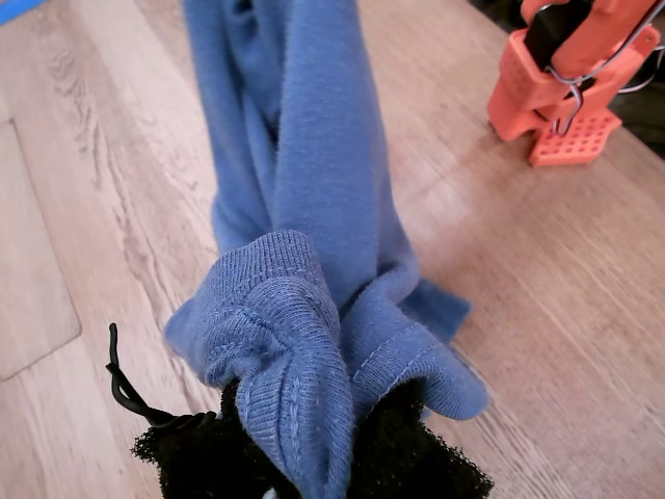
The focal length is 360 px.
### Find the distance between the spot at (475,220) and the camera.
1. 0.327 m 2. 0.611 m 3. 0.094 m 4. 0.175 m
1. 0.327 m

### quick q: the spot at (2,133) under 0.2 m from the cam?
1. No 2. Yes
1. No

